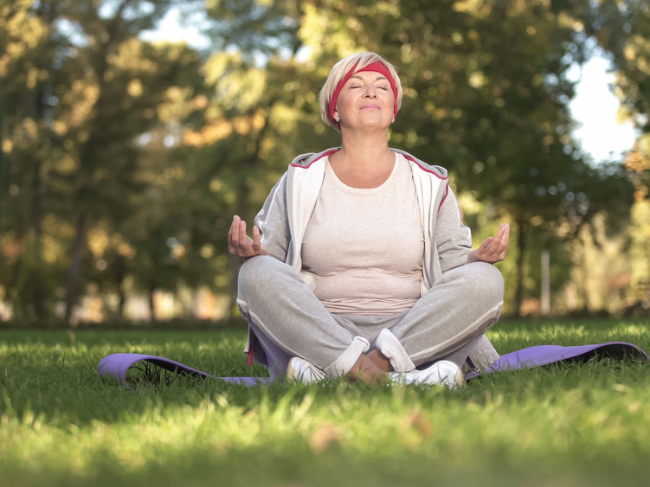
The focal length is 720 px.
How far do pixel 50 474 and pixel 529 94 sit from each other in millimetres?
15606

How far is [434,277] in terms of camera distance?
3854 mm

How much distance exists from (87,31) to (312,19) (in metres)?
12.1

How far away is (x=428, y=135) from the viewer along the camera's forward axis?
50.7ft

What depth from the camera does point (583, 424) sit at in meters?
2.04

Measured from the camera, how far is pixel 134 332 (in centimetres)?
1386

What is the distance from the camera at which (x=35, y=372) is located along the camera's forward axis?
14.4 feet

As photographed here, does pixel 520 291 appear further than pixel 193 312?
No

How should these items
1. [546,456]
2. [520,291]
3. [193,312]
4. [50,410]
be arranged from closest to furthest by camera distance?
[546,456] → [50,410] → [520,291] → [193,312]

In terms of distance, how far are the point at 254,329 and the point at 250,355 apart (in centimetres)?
30

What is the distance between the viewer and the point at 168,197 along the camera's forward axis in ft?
89.6

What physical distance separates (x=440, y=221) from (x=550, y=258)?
128 ft

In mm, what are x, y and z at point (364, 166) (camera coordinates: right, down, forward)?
(227, -438, 4072)

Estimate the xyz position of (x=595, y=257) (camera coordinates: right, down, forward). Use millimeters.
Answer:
(18030, 925, 47167)

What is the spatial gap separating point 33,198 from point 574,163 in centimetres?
1747

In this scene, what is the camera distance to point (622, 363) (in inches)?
131

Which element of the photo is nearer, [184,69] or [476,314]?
[476,314]

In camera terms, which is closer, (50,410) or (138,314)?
(50,410)

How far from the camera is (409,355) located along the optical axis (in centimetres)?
338

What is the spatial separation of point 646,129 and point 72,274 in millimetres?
18653

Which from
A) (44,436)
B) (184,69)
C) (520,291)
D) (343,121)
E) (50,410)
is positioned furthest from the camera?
(184,69)

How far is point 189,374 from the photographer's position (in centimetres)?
375

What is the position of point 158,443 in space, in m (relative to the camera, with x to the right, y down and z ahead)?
(-0.49, 0.59, 2.13)
